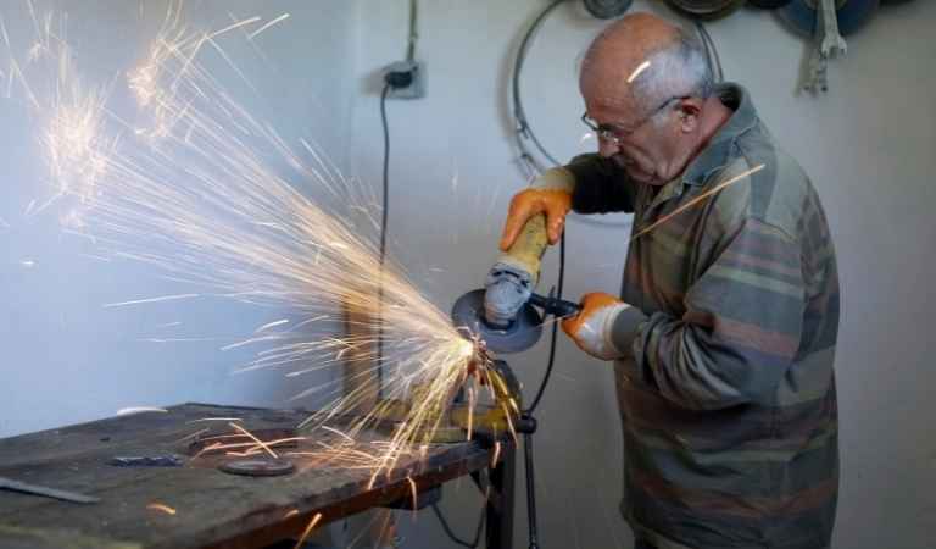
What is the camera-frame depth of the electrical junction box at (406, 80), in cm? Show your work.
Edge pixels: (381, 80), (424, 80)
Physical span across the view ≈ 13.8 cm
Apparent span = 424 − 381 = 43 px
Focal length ≈ 1030 px
Distance = focal length × physical span ÷ apparent span = 1030 × 13.8 ÷ 43 = 330.6 cm
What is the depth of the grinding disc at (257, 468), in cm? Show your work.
Edge pixels: (219, 467), (295, 466)
Physical span across the view ≈ 12.6 cm
Apparent span = √((295 − 219)² + (467 − 466)²) = 76 px
Distance = focal length × physical span ÷ apparent span = 1030 × 12.6 ÷ 76 = 170.8 cm
